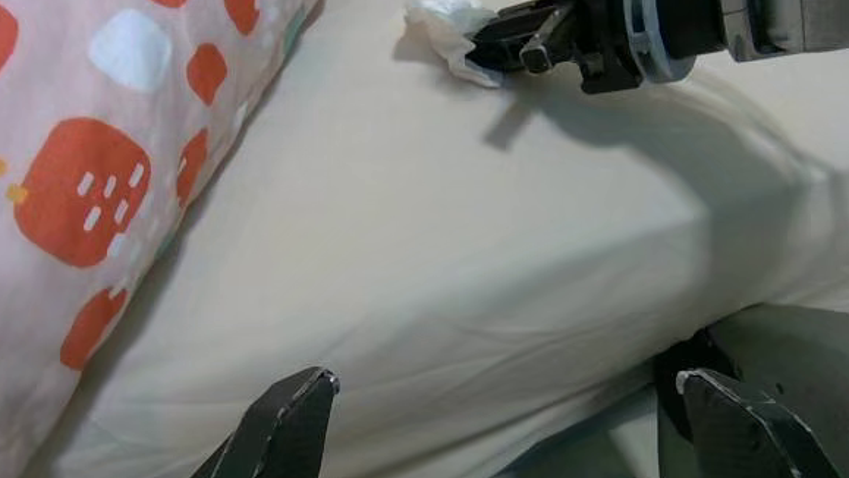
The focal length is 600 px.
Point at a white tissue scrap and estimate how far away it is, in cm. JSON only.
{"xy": [450, 13], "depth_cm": 30.6}
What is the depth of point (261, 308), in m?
0.230
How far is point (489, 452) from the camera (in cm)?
35.5
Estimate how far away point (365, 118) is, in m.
0.286
